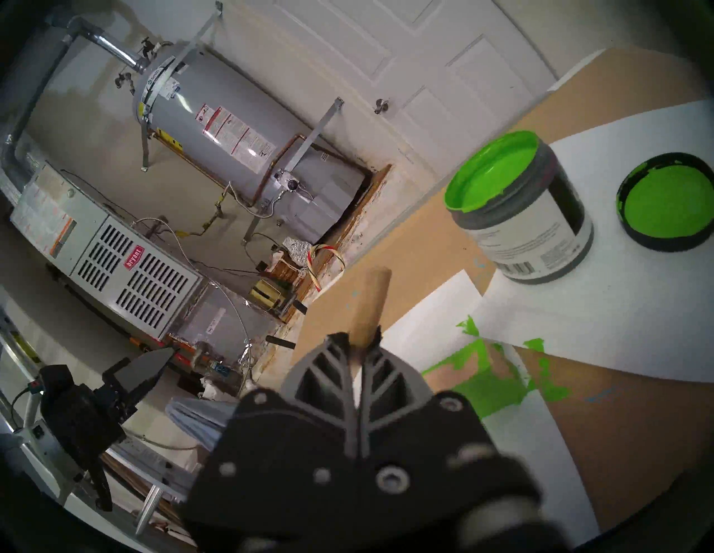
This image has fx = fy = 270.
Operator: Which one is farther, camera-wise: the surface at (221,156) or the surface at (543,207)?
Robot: The surface at (221,156).
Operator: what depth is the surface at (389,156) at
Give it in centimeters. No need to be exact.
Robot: 164 cm.
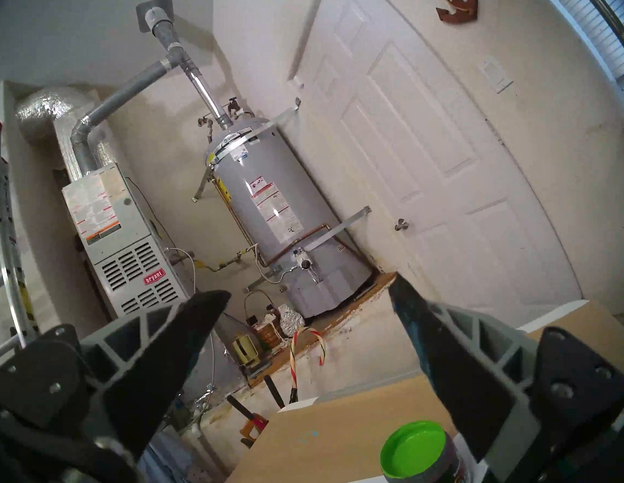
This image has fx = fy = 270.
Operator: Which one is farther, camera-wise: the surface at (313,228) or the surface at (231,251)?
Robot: The surface at (231,251).
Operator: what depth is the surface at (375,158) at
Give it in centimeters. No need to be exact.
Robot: 146 cm.
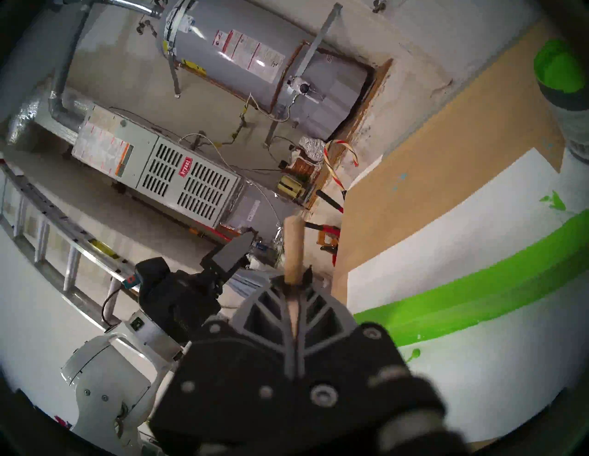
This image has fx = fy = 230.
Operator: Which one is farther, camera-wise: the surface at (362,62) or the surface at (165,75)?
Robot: The surface at (165,75).
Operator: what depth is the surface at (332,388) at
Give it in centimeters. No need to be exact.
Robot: 5 cm.
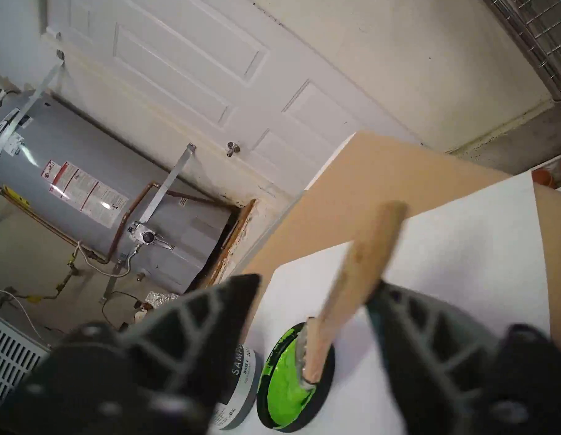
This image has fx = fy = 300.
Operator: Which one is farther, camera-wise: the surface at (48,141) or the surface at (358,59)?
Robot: The surface at (48,141).
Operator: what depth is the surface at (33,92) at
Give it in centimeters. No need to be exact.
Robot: 154 cm.
